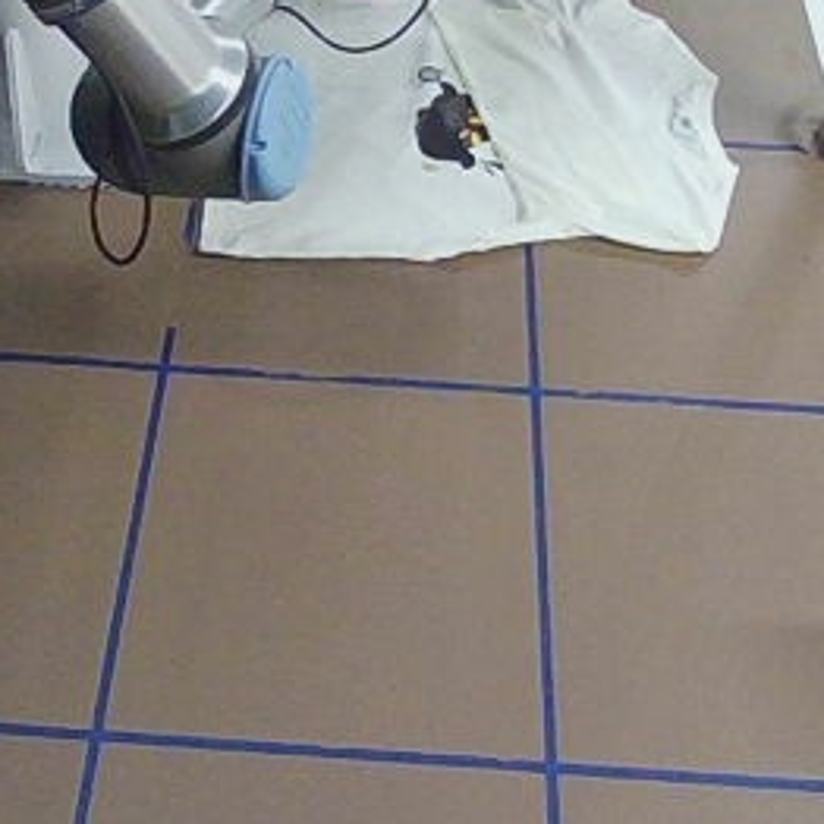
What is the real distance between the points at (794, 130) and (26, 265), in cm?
96.2
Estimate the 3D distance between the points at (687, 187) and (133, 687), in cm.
88.3
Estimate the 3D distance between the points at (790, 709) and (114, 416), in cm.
71.1
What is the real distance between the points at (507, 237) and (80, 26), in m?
0.682
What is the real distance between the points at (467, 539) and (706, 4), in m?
0.940
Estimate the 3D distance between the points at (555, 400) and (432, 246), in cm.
24.3
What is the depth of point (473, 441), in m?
1.198
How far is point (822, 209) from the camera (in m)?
1.396
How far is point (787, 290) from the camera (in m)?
1.323
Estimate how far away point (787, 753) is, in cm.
101.5
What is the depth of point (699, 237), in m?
1.361
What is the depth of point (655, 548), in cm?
112.8
